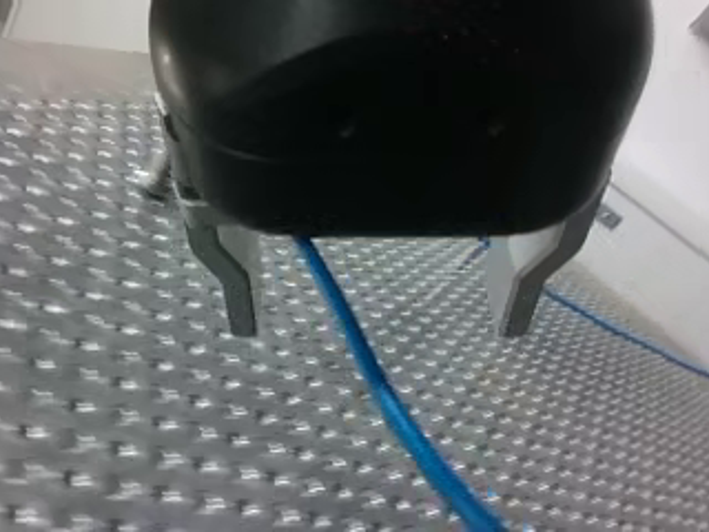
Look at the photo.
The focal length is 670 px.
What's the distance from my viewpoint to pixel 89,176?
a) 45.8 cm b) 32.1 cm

b)

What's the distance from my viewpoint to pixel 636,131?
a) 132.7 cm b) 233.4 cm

a)

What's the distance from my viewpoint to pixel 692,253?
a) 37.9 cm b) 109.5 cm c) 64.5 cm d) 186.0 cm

b)

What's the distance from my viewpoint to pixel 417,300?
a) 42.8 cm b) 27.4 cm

a)

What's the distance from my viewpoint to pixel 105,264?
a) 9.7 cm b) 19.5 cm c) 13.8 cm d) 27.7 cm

d)

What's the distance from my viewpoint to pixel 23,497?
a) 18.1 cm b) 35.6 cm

a)

